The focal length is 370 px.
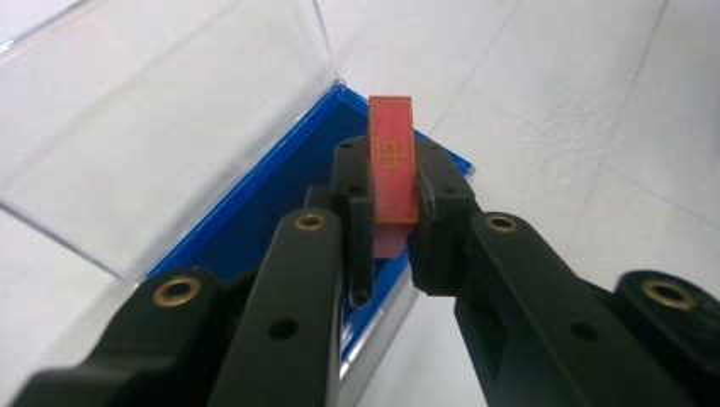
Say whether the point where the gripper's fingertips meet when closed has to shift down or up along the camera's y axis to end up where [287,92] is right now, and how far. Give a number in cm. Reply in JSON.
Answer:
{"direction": "up", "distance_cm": 5.8}

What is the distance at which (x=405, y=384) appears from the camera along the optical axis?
0.495 feet

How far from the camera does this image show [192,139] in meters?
0.189

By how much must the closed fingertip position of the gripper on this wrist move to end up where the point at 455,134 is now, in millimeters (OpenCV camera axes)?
(49, -34, 100)

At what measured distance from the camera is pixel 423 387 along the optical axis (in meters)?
0.151

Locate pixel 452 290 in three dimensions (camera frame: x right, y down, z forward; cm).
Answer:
(2.3, 2.2, 9.2)

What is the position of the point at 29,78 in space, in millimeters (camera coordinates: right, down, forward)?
(-176, -66, 194)

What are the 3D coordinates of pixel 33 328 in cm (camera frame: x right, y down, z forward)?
(-13.2, 5.0, 14.8)

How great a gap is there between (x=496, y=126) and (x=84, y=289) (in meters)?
0.221

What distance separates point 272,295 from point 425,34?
0.743 feet

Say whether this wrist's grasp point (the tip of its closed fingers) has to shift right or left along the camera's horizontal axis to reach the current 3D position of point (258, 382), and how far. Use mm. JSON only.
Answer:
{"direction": "left", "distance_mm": 17}

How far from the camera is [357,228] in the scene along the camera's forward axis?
8.5 cm

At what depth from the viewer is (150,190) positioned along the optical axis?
0.578 ft

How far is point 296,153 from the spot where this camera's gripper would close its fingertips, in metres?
0.080

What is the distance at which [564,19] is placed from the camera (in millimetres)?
262

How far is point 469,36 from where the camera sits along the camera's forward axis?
243 millimetres

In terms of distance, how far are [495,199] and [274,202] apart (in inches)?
4.42

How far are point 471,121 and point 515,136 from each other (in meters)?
0.027

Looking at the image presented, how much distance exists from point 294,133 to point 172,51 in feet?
0.329

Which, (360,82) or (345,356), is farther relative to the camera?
(360,82)

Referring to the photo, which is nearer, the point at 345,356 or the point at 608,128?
the point at 345,356

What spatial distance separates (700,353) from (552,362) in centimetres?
2.2

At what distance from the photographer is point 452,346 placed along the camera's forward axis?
15.9 cm

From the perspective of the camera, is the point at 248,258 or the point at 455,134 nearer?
the point at 248,258

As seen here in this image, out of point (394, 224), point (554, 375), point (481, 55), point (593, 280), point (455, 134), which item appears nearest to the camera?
point (554, 375)

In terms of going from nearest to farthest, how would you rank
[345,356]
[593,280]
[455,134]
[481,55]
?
[345,356], [593,280], [455,134], [481,55]

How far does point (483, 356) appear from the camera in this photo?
0.246ft
